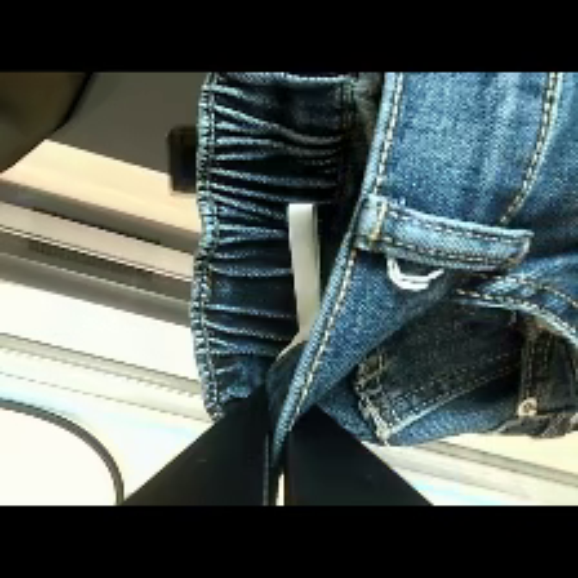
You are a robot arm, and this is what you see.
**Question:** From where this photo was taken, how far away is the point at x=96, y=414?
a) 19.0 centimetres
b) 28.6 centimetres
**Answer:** b)

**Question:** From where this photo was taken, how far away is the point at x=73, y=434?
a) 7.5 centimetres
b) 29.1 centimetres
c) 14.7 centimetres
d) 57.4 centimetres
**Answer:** b)

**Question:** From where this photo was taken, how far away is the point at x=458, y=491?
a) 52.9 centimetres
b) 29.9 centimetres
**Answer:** b)

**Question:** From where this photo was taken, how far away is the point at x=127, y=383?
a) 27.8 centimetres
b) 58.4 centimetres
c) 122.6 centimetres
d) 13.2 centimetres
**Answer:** a)

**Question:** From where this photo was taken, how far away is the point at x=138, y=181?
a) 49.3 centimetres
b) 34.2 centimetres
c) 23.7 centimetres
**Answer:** c)

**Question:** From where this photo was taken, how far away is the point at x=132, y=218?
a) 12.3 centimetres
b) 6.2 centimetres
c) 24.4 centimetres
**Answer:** c)

